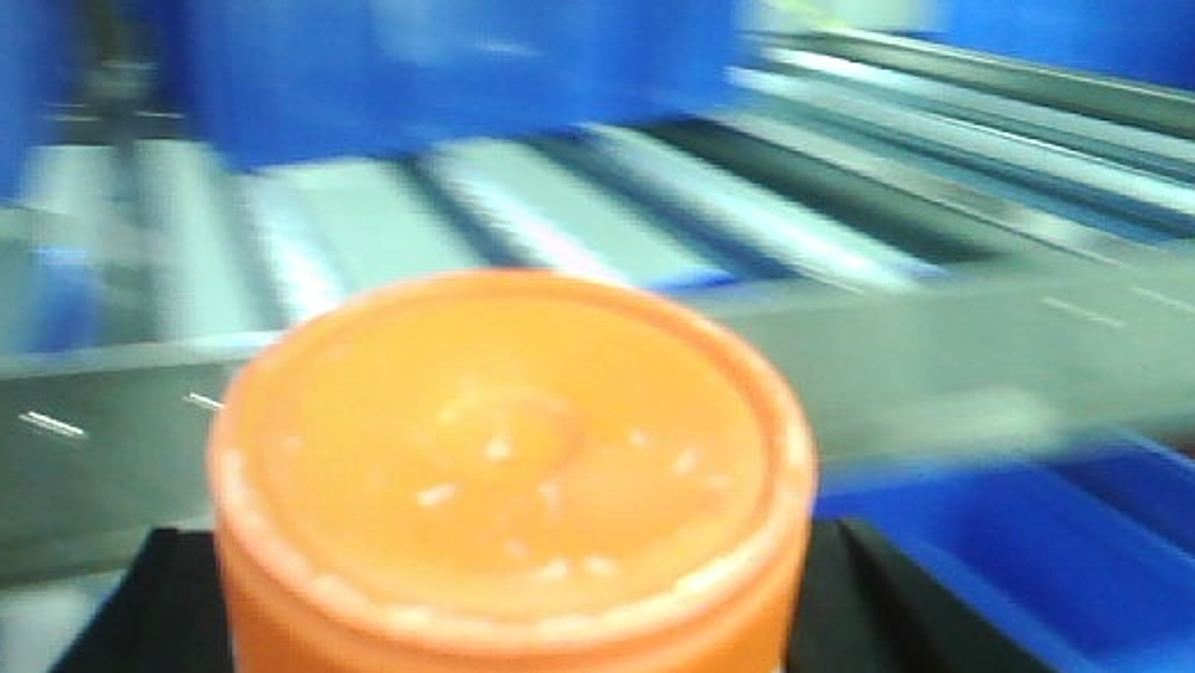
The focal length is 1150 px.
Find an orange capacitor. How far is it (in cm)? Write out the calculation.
Position in the image: (513, 560)
Edge pixels: (221, 575), (801, 575)
Apparent size = 801 - 221 = 580 px
Actual size ≈ 4.1 cm
Distance from the camera = focal length · actual size / apparent size = 1150 · 4.1 / 580 = 8.1 cm
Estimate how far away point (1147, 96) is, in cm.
100.2
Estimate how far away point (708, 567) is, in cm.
7.6
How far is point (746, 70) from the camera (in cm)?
102.3
